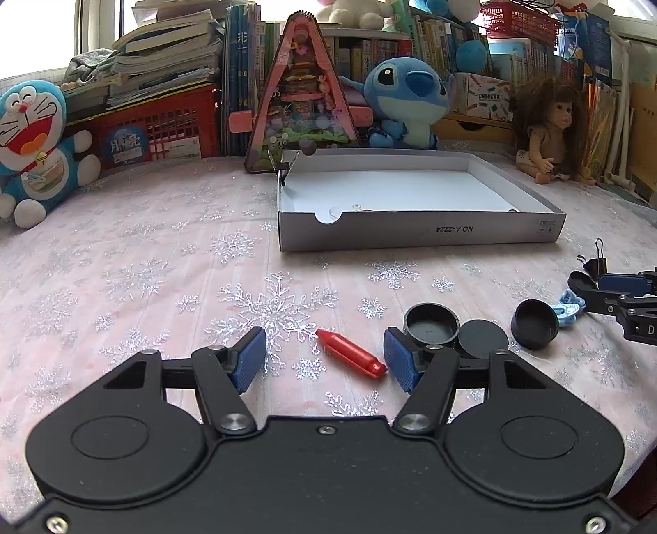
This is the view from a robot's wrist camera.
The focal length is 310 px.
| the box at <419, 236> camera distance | 24.6 centimeters. |
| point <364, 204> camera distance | 32.8 centimeters. |
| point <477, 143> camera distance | 54.6 centimeters. |
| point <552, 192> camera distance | 41.0 centimeters. |
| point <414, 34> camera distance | 47.9 centimeters. |
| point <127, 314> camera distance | 17.8 centimeters. |
